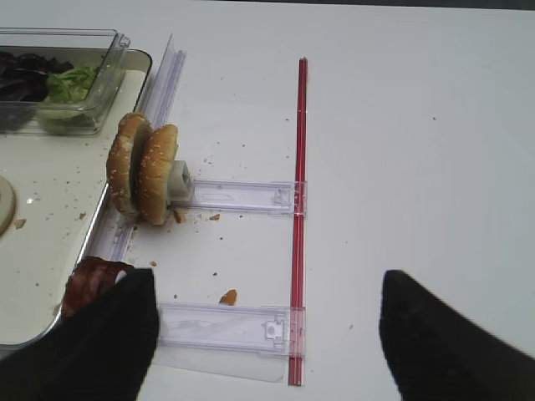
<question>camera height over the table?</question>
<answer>It's 33.8cm up.</answer>
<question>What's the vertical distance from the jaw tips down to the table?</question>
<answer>The tips are 22.3cm up.</answer>
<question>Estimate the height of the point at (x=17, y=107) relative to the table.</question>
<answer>It's 3.3cm up.</answer>
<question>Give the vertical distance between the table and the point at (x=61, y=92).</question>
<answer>It's 2.0cm up.</answer>
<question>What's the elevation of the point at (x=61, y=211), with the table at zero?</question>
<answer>It's 0.0cm up.</answer>
